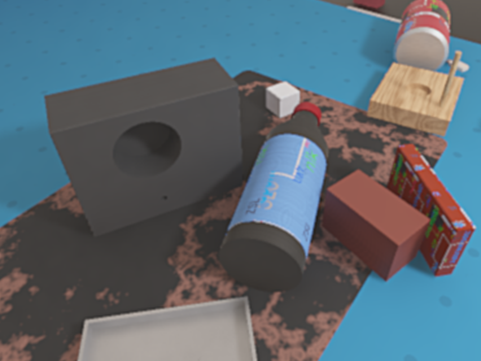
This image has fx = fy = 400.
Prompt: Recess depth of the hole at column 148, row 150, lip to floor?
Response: ~0.030 m

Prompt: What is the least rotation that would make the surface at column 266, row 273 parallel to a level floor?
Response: ~90 degrees

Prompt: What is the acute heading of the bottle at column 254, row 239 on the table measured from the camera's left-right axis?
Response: ~73 degrees

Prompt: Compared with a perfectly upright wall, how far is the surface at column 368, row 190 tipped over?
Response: ~90 degrees

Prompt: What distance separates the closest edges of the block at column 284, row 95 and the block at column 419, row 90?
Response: ~0.080 m

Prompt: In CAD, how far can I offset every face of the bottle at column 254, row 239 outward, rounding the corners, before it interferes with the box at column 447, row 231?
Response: ~0.056 m

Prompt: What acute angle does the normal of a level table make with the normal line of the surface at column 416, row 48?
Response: ~90 degrees

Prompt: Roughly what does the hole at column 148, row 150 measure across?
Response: ~0.053 m

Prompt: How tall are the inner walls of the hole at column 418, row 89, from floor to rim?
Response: ~0.008 m

